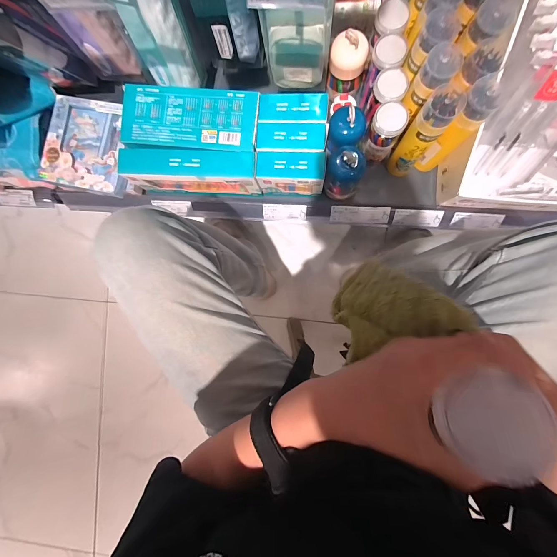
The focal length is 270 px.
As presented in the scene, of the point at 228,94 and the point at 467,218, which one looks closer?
the point at 228,94

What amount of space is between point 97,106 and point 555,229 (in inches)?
31.46

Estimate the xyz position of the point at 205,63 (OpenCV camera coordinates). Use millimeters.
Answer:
(-142, -420, 524)

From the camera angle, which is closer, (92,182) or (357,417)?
(357,417)

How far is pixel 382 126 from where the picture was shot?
449 mm

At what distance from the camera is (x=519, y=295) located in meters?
0.326

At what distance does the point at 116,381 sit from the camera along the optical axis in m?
0.801

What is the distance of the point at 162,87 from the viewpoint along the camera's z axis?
0.518m

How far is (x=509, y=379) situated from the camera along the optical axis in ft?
0.466

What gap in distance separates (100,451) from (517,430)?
1031mm

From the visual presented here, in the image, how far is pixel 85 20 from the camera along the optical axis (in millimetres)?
441

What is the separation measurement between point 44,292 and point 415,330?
102.8 cm

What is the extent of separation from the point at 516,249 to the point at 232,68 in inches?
24.59

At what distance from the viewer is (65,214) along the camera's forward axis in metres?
0.823

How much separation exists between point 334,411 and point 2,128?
80.8 centimetres

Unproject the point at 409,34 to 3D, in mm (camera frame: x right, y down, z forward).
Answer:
(212, -394, 435)

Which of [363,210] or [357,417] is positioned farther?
[363,210]

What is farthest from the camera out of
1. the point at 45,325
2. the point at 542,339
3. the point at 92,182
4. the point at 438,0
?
the point at 45,325

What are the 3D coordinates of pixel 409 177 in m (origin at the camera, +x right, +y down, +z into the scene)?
(0.267, -0.206, 0.548)

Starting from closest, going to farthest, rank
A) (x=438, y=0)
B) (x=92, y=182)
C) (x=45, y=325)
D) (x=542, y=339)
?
(x=542, y=339)
(x=438, y=0)
(x=92, y=182)
(x=45, y=325)

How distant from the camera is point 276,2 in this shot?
27.3 centimetres

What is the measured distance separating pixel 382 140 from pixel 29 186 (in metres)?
0.758

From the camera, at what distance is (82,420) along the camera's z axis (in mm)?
940
